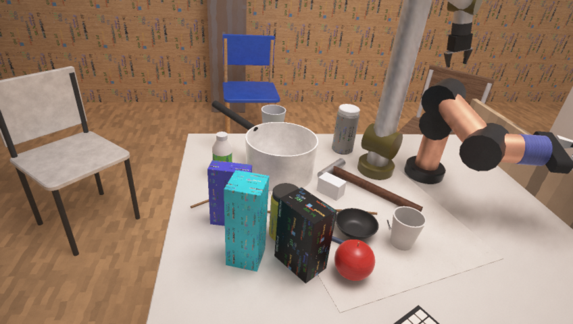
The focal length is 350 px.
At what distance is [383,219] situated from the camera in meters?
0.89

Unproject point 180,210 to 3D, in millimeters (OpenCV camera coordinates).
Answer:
(-259, 119, 863)

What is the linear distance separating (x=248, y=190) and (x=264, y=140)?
1.505 ft

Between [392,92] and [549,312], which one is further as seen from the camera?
[392,92]

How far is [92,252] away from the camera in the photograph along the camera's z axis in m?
1.92

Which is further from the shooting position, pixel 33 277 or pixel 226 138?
pixel 33 277

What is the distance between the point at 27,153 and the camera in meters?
1.87

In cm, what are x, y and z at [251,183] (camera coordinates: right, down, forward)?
(-6.4, 3.9, 64.8)

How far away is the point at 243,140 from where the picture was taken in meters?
1.19

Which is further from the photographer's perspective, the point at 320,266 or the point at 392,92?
the point at 392,92

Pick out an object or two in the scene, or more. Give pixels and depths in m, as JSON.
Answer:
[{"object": "box", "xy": [304, 233], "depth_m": 0.651}, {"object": "block", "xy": [331, 185], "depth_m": 0.930}, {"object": "jar", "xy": [345, 129], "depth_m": 1.100}]

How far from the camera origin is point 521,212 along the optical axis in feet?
3.14

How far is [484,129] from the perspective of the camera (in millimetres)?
813

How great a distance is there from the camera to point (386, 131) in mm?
979

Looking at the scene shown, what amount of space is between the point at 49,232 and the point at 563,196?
237.0cm

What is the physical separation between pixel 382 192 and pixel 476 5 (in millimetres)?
752

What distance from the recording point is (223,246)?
773 millimetres

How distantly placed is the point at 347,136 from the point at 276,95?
180.5 centimetres
